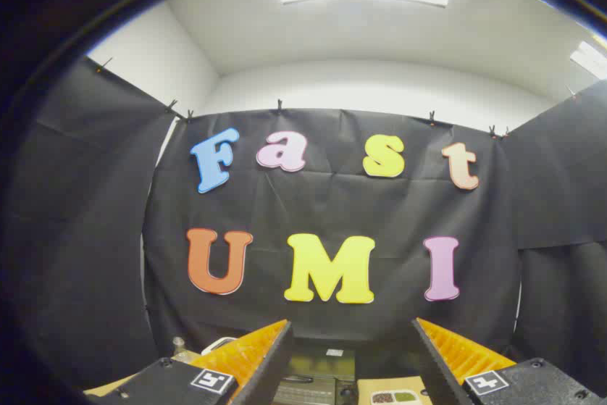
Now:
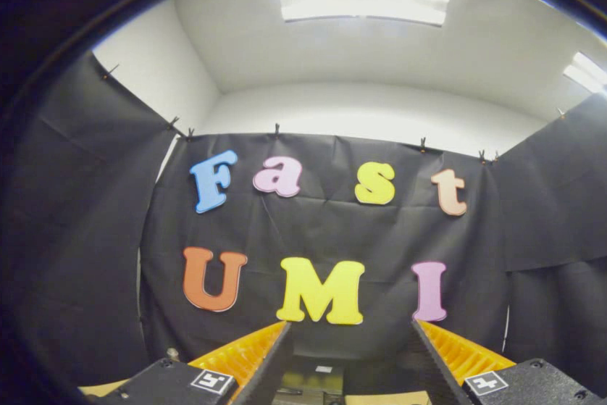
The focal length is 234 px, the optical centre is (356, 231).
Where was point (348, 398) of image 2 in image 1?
[360, 383]
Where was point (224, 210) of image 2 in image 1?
[228, 188]
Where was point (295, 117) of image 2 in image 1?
[298, 93]
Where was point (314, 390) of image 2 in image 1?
[324, 377]
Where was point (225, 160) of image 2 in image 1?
[227, 138]
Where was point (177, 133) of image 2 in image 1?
[176, 116]
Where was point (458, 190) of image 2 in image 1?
[470, 163]
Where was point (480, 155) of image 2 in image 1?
[490, 130]
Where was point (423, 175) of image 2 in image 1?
[433, 148]
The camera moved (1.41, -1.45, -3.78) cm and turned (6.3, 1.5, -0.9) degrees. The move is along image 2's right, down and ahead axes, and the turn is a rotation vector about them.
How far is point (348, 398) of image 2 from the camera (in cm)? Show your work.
Match in image 1: (360, 383)
Lens distortion: too large to triangulate
Depth ≈ 61.4 cm
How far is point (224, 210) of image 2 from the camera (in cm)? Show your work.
Match in image 1: (228, 188)
Lens distortion: too large to triangulate
Depth ≈ 94.1 cm
